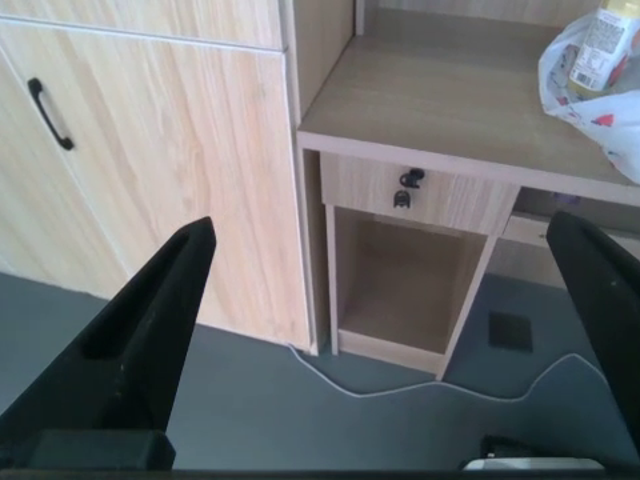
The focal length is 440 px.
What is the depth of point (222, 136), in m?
0.63
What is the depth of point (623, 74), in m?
0.69
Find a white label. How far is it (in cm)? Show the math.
Location: (612, 32)
Opposite edges: (585, 37), (623, 57)
Span in the image = √((623 − 585)² + (57 − 37)²) = 43 px
Real span ≈ 5.7 cm
Distance from the camera = focal length × real span ÷ span in the image = 440 × 5.7 ÷ 43 = 58.3 cm
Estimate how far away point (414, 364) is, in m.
1.04
